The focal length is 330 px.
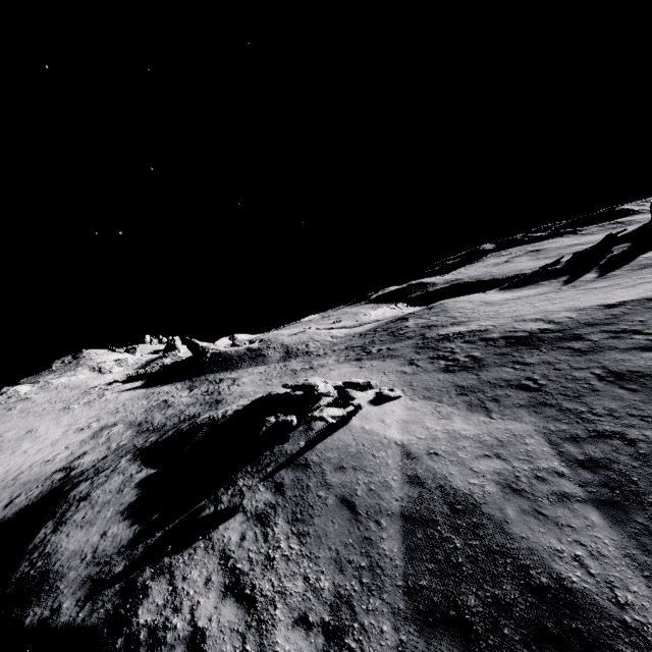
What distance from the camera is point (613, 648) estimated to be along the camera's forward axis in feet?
15.3

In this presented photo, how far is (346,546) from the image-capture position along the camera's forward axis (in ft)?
25.1

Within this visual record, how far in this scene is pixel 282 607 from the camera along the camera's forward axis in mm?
6586

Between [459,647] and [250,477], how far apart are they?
7275mm

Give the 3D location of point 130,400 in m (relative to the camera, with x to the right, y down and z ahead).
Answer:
(-21.99, 8.44, 36.75)

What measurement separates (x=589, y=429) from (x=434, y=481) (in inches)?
172

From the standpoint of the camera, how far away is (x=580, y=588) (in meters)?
5.40

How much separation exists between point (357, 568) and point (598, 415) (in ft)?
25.3

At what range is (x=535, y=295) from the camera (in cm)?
2777

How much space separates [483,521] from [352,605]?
3226mm

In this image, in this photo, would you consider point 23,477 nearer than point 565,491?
No

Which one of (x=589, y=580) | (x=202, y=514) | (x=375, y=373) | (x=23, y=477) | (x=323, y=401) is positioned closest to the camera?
(x=589, y=580)

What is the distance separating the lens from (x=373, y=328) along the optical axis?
129ft

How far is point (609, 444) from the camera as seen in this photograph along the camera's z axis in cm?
793

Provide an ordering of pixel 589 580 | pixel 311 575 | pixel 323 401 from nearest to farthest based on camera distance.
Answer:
pixel 589 580, pixel 311 575, pixel 323 401

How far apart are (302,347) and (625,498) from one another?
1391 inches

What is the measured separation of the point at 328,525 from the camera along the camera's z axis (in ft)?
27.3

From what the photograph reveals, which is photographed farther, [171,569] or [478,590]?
[171,569]

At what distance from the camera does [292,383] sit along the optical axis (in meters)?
16.8

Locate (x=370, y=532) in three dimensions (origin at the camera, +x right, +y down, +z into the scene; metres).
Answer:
(1.06, 4.95, 7.83)

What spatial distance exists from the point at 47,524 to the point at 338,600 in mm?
12136

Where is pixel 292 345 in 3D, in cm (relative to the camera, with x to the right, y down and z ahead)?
(-440, 264, 4334)

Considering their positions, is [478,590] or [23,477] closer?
[478,590]
